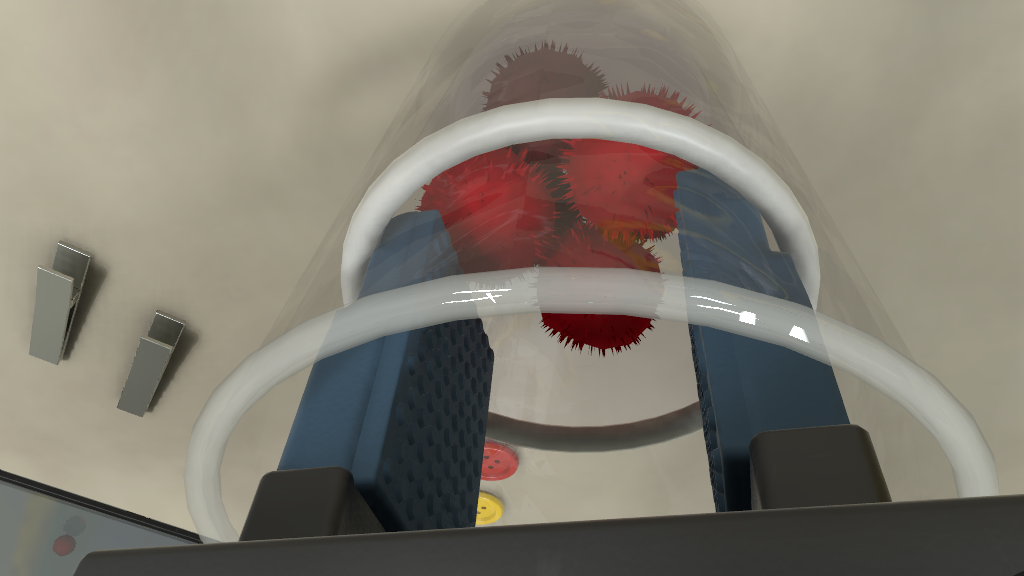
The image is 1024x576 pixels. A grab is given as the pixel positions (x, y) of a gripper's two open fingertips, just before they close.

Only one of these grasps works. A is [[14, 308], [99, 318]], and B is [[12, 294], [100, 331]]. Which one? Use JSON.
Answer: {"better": "B", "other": "slips"}

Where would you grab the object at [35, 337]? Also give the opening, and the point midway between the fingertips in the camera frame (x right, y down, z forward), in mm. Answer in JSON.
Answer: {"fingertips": [[1, 286], [112, 331]], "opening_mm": 32, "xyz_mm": [-136, 6, 222]}

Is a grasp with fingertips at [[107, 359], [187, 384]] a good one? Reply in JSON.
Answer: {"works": true}

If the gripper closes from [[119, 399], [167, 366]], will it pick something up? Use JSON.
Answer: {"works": false, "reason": "too_narrow"}

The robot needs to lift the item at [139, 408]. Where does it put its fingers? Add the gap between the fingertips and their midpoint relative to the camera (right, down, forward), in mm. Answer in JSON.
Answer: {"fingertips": [[98, 349], [198, 387]], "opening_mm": 32, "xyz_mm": [-117, 26, 239]}

